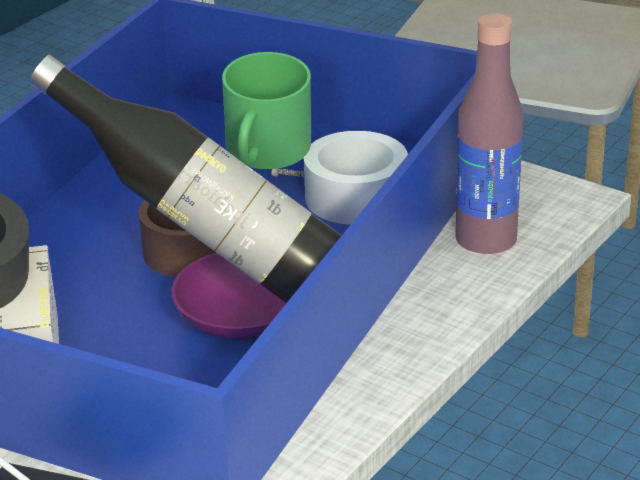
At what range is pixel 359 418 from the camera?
1284mm

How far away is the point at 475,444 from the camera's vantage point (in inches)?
99.68

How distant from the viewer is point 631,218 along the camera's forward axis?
304.6 cm

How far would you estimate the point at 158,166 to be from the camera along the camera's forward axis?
50.86 inches

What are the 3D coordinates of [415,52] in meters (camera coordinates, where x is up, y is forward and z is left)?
(0.194, 1.602, -0.099)

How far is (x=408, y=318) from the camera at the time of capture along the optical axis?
1.399 metres

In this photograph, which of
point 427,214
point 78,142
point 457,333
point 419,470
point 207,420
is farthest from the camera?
point 419,470

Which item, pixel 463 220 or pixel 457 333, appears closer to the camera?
pixel 457 333

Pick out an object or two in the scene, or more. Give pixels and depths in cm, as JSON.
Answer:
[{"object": "bowl", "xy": [223, 299], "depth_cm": 141.9}, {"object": "bottle", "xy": [197, 184], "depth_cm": 129.3}]

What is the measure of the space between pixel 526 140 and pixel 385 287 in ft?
6.626

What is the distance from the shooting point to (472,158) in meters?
1.432

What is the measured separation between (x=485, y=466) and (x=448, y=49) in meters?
1.070

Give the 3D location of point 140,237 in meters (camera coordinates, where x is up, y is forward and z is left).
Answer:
(0.002, 1.518, 0.176)

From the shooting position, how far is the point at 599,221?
1526 mm

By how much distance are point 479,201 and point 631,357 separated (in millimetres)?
1345

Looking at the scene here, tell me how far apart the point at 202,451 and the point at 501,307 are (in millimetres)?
370

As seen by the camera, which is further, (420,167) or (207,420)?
(420,167)

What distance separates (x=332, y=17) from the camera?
12.843 ft
